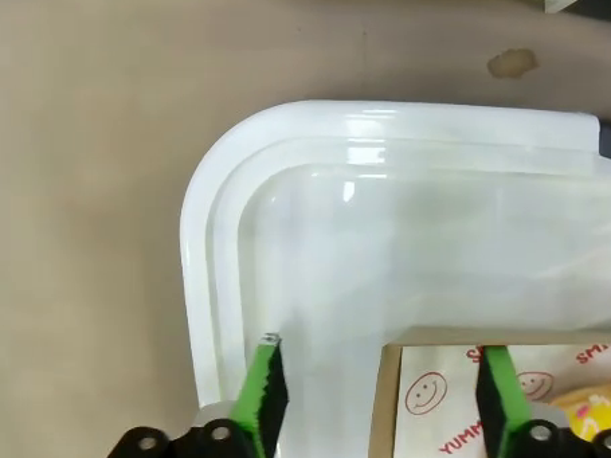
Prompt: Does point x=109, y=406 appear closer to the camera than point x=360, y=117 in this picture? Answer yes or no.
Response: No.

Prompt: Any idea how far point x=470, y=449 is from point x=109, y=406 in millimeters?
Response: 167

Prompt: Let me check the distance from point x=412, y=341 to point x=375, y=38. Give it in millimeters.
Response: 100

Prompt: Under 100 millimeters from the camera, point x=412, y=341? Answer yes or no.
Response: No.

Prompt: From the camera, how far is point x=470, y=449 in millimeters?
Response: 175

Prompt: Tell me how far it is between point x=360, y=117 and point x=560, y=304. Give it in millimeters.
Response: 96

